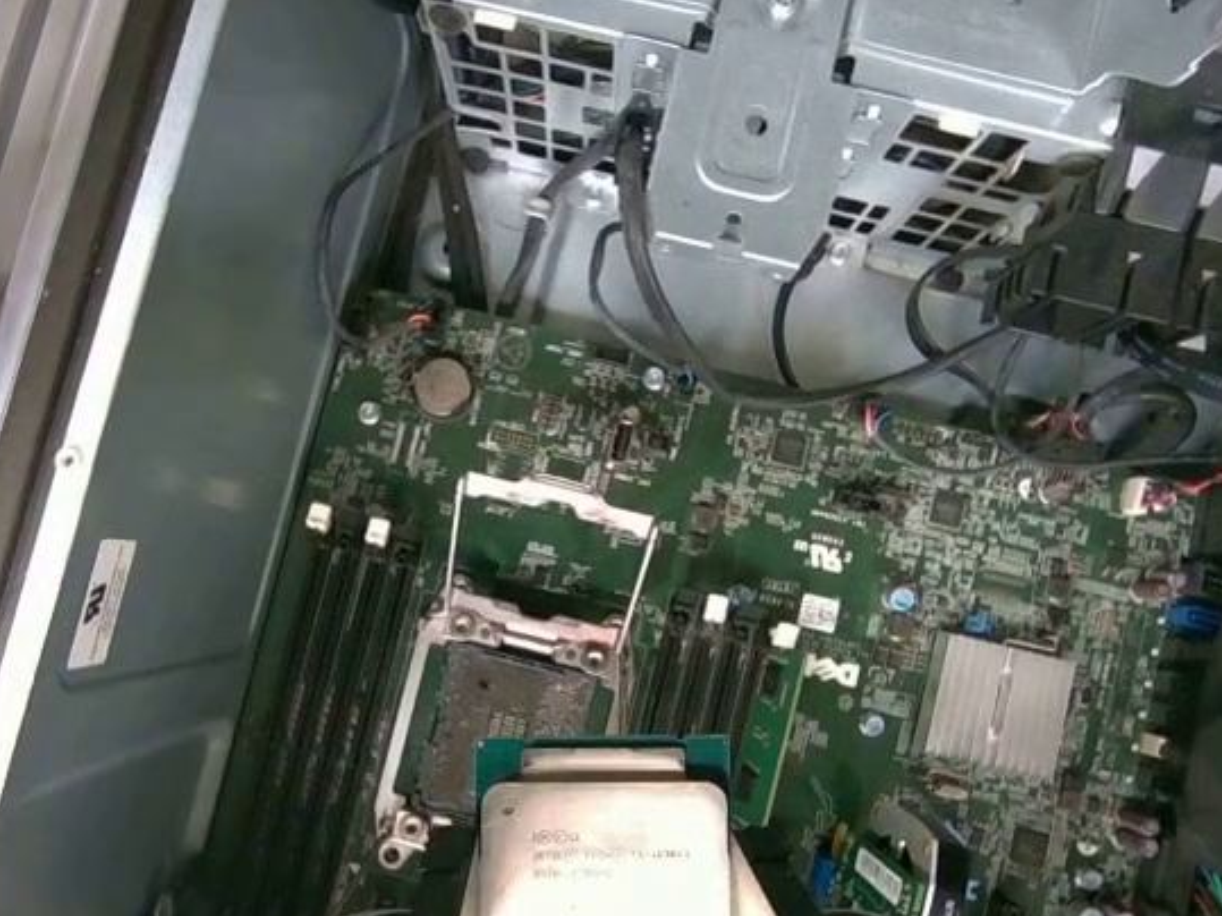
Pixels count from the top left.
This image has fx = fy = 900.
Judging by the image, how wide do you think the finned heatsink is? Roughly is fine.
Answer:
5 cm
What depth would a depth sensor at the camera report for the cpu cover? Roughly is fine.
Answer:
31 cm
